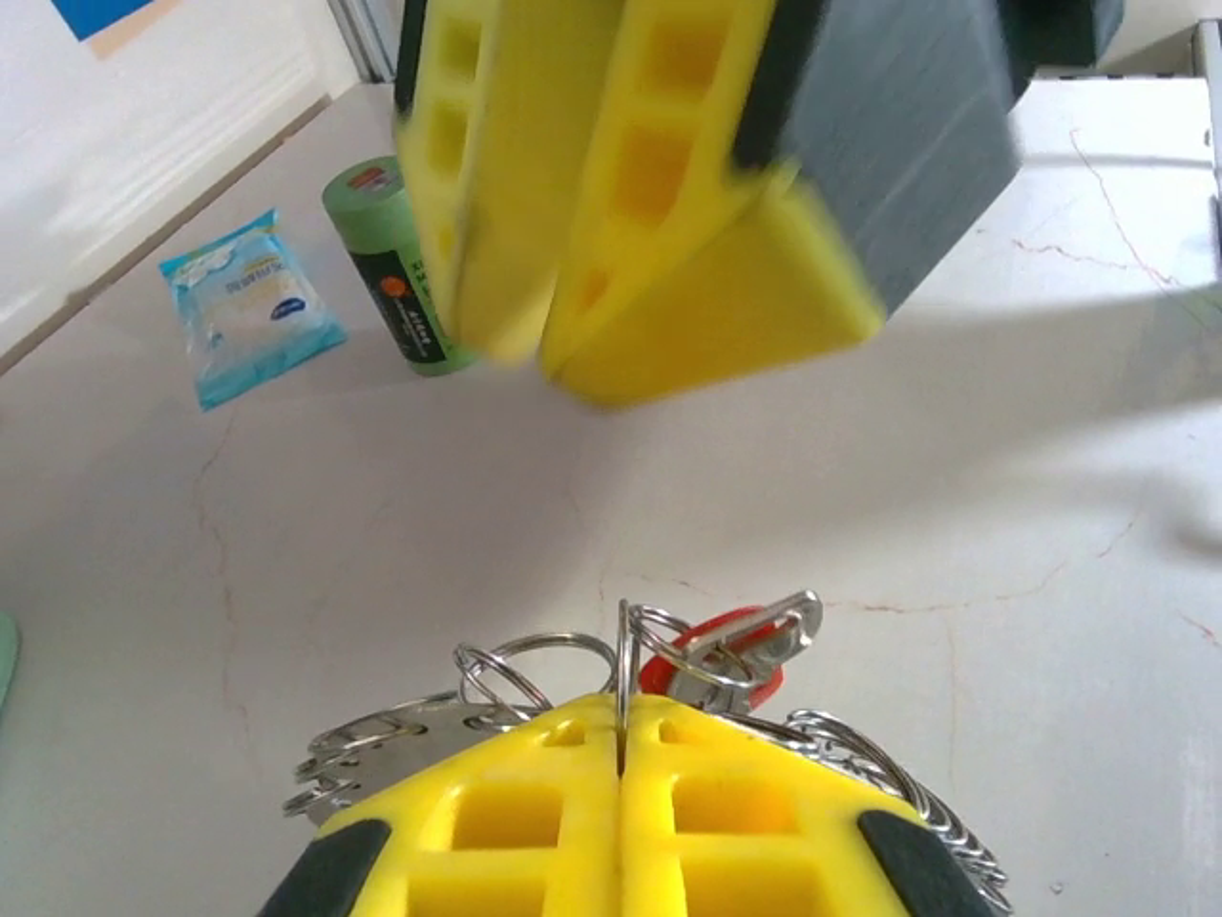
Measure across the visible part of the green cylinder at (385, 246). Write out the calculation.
Actual span ≈ 11.3 cm
Opposite edges: (354, 167), (436, 375)
Span in pixels = sqrt((436 - 354)^2 + (375 - 167)^2) = 224 px
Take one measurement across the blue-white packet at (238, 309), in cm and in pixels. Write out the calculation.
Actual span ≈ 8.3 cm
Opposite edges: (187, 335), (303, 277)
Span in pixels = sqrt((303 - 187)^2 + (335 - 277)^2) = 130 px
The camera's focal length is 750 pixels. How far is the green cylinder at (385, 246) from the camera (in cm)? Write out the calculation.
Distance from the camera = focal length * actual span / span in pixels = 750 * 11.3 / 224 = 37.8 cm
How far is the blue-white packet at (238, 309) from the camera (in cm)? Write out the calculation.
Distance from the camera = focal length * actual span / span in pixels = 750 * 8.3 / 130 = 47.9 cm
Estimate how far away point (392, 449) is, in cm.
39.0
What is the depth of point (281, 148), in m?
0.680
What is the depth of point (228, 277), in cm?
50.5
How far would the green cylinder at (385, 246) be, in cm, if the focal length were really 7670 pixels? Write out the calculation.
Distance from the camera = focal length * actual span / span in pixels = 7670 * 11.3 / 224 = 386.9 cm
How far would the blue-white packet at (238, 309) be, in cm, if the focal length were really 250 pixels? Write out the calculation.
Distance from the camera = focal length * actual span / span in pixels = 250 * 8.3 / 130 = 16.0 cm
